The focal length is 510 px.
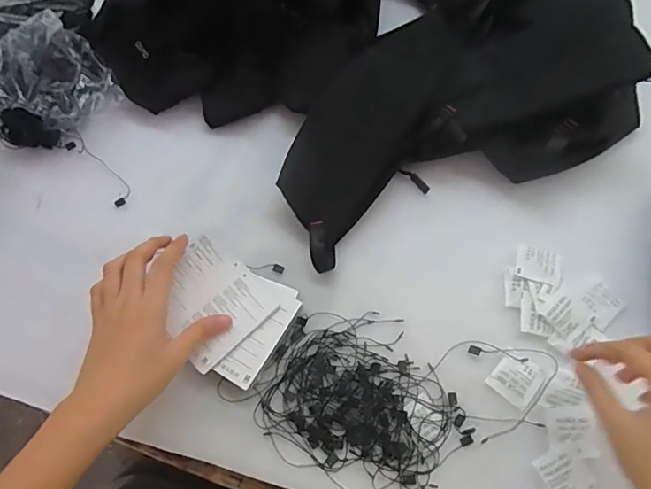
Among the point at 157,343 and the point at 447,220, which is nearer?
the point at 157,343

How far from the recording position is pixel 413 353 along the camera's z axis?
45.7 cm

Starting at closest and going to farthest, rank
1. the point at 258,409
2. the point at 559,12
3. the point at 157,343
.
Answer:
the point at 157,343 → the point at 258,409 → the point at 559,12

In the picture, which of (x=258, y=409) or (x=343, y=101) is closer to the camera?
(x=258, y=409)

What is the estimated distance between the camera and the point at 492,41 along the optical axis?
555mm

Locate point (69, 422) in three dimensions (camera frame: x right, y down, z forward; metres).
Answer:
(-0.182, 0.126, 0.361)

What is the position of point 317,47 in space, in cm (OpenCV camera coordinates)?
(-0.8, -20.8, 53.6)

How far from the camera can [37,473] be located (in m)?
0.346

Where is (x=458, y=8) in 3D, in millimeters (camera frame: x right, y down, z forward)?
(148, -261, 563)

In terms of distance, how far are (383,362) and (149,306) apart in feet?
0.673

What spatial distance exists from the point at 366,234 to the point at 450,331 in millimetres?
122

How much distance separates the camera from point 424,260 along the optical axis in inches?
19.50

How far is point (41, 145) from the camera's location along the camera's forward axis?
0.544m

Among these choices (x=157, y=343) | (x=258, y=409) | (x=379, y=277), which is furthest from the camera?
(x=379, y=277)

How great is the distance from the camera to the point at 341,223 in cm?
49.1

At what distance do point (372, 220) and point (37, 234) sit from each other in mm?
340

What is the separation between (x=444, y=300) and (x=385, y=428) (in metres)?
0.129

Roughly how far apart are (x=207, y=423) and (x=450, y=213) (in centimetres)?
30.2

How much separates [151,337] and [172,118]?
10.69 inches

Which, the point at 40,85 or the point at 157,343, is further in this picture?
the point at 40,85

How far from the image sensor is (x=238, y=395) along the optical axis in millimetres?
440

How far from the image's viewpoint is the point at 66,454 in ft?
1.162

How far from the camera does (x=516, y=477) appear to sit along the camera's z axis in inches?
16.44
